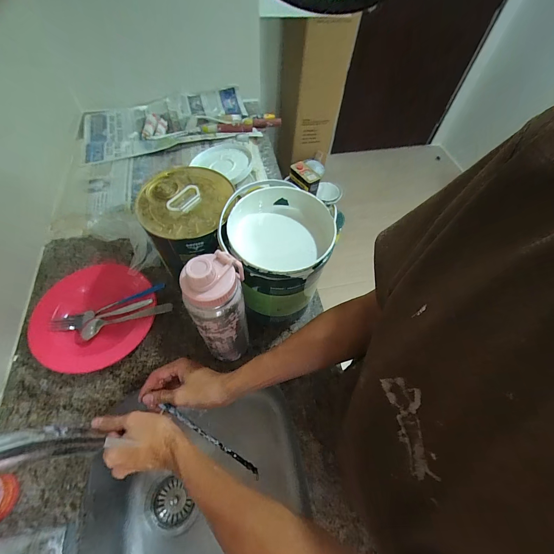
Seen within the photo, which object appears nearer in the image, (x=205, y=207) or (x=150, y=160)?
(x=205, y=207)

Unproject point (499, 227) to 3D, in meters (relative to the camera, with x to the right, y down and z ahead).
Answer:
(0.159, -0.036, 0.202)

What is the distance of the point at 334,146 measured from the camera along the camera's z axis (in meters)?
1.994

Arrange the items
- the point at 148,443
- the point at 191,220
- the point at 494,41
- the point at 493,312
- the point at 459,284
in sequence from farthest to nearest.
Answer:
the point at 494,41, the point at 191,220, the point at 148,443, the point at 459,284, the point at 493,312

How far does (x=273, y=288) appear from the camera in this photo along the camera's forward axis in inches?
17.01

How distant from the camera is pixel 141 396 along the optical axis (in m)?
0.423

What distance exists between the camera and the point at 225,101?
100.9cm

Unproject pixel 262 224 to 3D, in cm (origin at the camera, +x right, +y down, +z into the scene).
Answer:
(-2.4, -9.1, 48.5)

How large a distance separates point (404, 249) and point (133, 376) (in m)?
0.494

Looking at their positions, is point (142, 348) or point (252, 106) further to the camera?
point (252, 106)

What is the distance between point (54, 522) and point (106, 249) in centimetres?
48.7

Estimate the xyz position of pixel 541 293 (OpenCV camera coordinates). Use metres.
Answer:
(0.158, 0.010, 0.169)

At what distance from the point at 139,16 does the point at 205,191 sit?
0.455 metres

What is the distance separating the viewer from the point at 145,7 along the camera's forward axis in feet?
1.798

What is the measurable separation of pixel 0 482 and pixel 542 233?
2.212 feet

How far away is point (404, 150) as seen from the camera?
2182mm

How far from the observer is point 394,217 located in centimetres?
191.9

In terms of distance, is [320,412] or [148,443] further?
[320,412]

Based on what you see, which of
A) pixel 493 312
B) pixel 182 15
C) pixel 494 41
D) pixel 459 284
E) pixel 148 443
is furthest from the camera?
pixel 494 41

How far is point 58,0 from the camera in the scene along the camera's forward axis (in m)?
0.652

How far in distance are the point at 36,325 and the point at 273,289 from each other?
0.447 m

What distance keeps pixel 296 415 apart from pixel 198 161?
0.662m

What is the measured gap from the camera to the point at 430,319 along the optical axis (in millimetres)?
249
